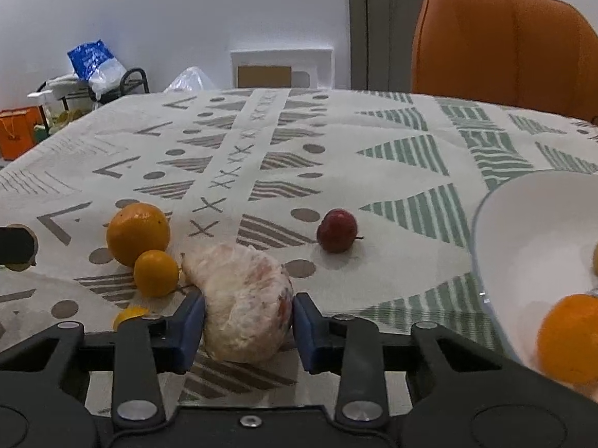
If this photo were rotated a quarter turn counterclockwise, would the peeled pomelo segment at pixel (245, 311) end up below or above the dark red fruit at pixel (336, 230)? Return JSON.
Answer: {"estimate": "below"}
Reading this photo right to left, which comes first, the peeled pomelo segment at pixel (245, 311) or the dark red fruit at pixel (336, 230)? Return JSON.
Answer: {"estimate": "the dark red fruit"}
If a flash went off at the camera, which object would its light reach last, the peeled pomelo segment at pixel (245, 311) or the dark red fruit at pixel (336, 230)? Return JSON.
Answer: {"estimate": "the dark red fruit"}
Is it correct to say that the peeled pomelo segment at pixel (245, 311) sits farther from the camera than the dark red fruit at pixel (336, 230)? Return JSON.
Answer: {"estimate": "no"}
